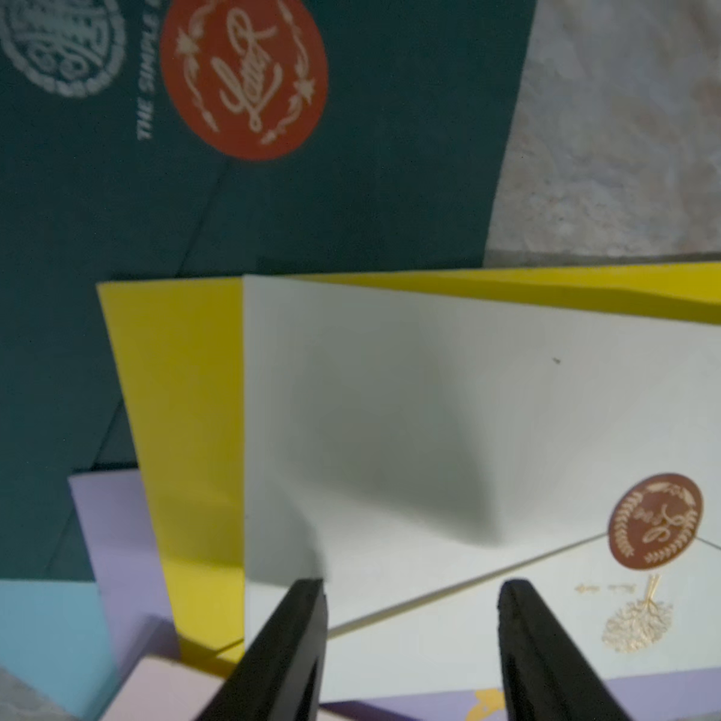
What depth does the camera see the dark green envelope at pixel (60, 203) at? About 8 centimeters from the camera.
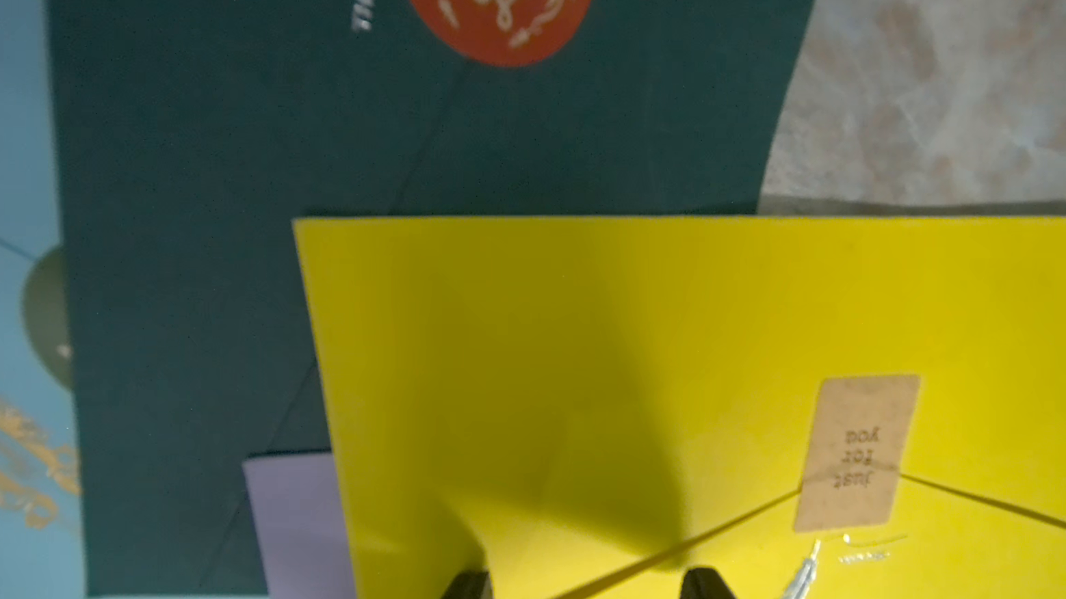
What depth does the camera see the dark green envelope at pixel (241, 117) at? About 7 centimeters from the camera.
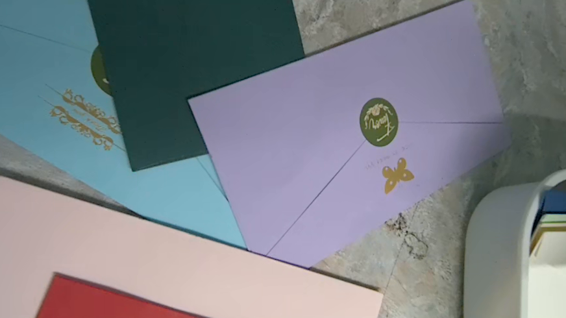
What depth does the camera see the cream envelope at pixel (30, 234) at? About 20 centimeters from the camera.
